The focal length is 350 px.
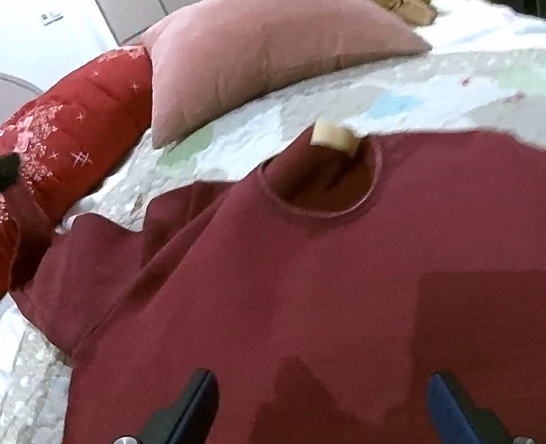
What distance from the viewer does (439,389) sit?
0.292ft

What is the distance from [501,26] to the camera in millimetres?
479

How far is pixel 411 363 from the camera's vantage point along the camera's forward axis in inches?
5.29

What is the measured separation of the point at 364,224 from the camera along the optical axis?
0.210 metres

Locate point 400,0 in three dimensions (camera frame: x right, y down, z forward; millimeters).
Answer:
(249, -495, 603)

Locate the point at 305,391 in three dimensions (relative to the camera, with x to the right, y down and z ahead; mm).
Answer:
(14, 76, 144)

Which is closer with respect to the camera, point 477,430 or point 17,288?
point 477,430

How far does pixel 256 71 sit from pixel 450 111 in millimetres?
248

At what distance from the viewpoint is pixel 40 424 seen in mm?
201

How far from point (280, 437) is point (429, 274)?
0.109 m

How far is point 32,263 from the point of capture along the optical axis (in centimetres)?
36.4

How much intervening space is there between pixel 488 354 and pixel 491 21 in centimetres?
70.8

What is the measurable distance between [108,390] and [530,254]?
266mm

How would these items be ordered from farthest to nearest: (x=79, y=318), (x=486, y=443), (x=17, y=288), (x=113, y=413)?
(x=17, y=288) → (x=79, y=318) → (x=113, y=413) → (x=486, y=443)

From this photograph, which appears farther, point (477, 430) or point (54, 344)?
point (54, 344)

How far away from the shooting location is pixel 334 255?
0.644 ft

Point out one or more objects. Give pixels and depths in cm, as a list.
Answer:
- red embroidered cushion (50, 151): 45.9 cm
- maroon T-shirt (342, 291): 17.5 cm
- pink pillow (269, 49): 41.8 cm
- patchwork quilt (483, 94): 30.1 cm

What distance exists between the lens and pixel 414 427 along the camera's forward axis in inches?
4.45
